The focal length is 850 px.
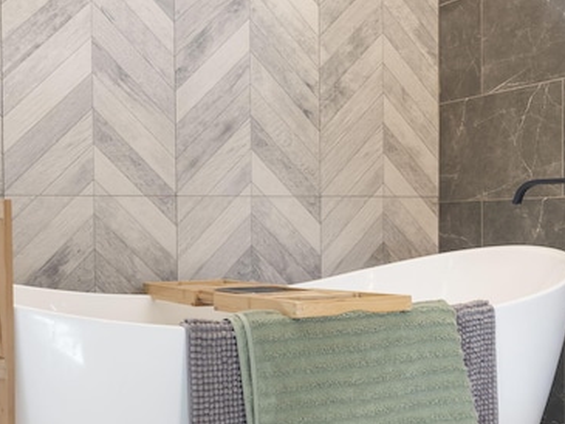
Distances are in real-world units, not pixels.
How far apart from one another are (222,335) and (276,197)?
4.19 ft

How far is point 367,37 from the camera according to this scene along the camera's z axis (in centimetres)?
305

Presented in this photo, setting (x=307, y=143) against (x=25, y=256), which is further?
(x=307, y=143)

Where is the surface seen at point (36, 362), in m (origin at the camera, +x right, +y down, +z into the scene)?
(-0.46, 0.28, 1.56)

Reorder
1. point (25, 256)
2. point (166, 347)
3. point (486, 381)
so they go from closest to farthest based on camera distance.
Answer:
point (166, 347) < point (486, 381) < point (25, 256)

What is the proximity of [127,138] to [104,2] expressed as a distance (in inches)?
16.6

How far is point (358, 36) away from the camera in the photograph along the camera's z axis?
3.03 meters

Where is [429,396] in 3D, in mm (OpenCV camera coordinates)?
(313, 395, 1815)

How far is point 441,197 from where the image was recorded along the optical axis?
10.4ft

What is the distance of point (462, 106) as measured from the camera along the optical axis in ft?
10.1

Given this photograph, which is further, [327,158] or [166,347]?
[327,158]

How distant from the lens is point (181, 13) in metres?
2.71

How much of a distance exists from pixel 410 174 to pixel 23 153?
139 centimetres

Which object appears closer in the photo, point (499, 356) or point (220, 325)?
point (220, 325)

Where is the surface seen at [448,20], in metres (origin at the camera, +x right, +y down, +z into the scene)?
(0.61, -0.70, 3.15)

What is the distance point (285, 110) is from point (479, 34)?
0.74 meters

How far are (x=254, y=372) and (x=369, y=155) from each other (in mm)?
1552

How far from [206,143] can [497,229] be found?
1.03 m

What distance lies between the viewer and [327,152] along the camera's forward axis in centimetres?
296

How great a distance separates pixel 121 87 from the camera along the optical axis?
8.58 ft

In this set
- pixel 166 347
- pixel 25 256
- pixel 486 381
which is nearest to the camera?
pixel 166 347

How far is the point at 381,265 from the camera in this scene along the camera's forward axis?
9.64 ft

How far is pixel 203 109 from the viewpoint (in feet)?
9.01
